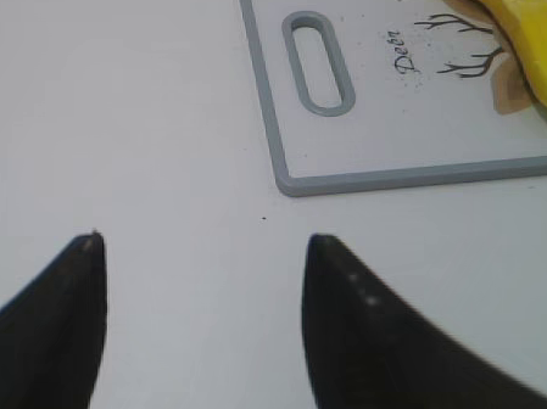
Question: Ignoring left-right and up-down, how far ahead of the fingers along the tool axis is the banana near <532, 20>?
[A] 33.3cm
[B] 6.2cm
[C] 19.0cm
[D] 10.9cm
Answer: [A]

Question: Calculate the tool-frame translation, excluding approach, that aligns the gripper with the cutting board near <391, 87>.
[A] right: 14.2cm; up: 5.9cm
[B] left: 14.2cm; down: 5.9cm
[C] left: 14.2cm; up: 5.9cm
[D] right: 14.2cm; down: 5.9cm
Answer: [D]

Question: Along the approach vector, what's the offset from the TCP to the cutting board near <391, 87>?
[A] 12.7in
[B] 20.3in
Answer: [A]

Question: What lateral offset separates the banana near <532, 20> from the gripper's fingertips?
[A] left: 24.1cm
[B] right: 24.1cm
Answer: [B]

